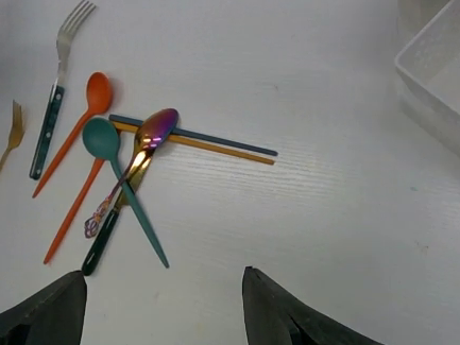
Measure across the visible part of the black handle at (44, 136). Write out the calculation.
Physical span: about 11.4 cm
Opposite edges: (33, 179), (59, 86)
Apparent span = sqrt((59 - 33)^2 + (179 - 86)^2) = 97 px
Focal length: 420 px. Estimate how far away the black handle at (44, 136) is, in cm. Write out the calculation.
Depth = focal length * physical span / apparent span = 420 * 11.4 / 97 = 49.4 cm
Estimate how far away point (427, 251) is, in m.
0.306
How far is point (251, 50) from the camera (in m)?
0.376
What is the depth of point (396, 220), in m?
0.316
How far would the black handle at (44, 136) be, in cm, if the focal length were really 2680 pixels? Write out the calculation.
Depth = focal length * physical span / apparent span = 2680 * 11.4 / 97 = 315.0 cm
